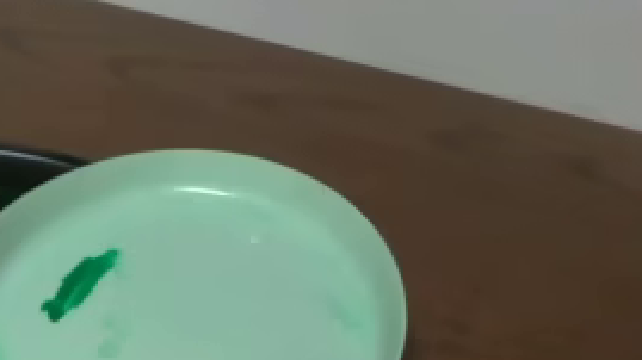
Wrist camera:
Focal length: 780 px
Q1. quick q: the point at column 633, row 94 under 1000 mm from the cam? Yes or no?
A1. yes

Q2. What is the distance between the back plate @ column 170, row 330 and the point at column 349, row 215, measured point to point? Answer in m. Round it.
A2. 0.09 m

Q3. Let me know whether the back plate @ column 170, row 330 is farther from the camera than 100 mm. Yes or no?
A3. yes

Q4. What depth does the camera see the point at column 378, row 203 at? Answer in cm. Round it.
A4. 46 cm

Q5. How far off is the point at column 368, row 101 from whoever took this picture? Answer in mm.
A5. 563 mm

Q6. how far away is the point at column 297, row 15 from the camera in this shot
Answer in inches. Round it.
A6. 23 in

